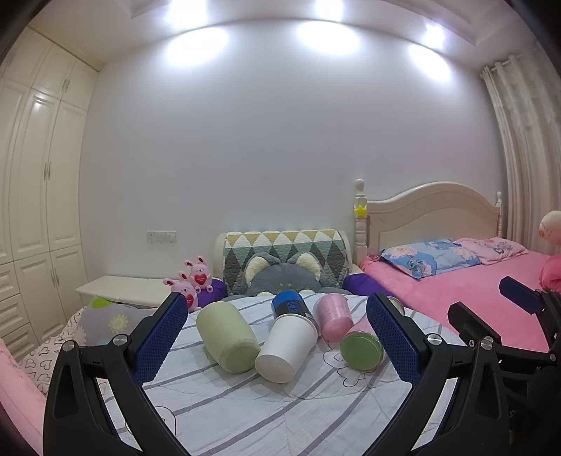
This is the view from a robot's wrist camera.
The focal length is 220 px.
| dist the white paper cup at x=288, y=346 to the blue cup at x=291, y=305 | 104 mm |
| the grey cat cushion at x=281, y=277 distance from viewpoint | 972 mm |
| the white bedside table at x=123, y=286 camera depth | 1165 mm |
